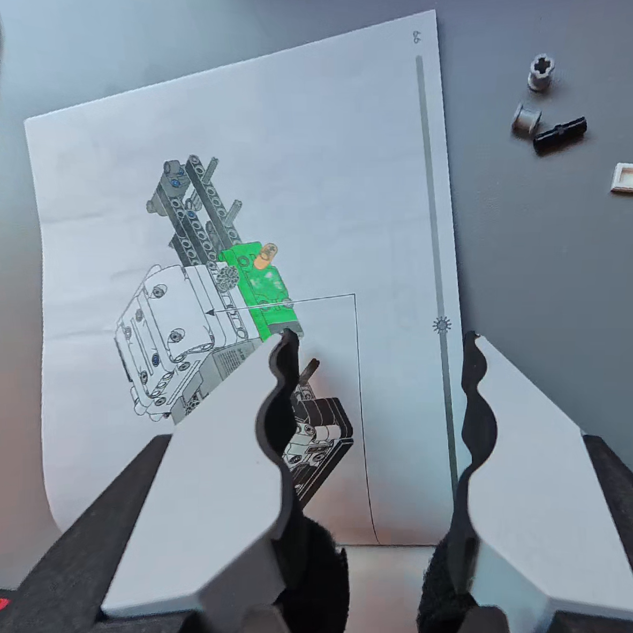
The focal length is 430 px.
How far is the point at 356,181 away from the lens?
0.167 m

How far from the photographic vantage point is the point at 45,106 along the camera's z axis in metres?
0.221

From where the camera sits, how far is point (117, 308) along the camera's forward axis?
0.646 ft

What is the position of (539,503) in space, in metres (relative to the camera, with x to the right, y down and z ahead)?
(0.040, 0.034, 0.067)

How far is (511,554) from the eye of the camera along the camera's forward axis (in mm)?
59

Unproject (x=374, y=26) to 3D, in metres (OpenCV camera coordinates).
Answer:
(0.024, -0.099, 0.169)

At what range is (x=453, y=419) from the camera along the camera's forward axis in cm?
13.9

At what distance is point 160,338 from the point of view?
0.187 metres

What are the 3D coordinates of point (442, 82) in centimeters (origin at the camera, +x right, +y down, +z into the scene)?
(4.6, -7.8, 15.9)

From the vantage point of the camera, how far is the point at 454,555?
0.068 m

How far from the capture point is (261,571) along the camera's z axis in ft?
0.210

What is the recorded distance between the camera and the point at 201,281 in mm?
185
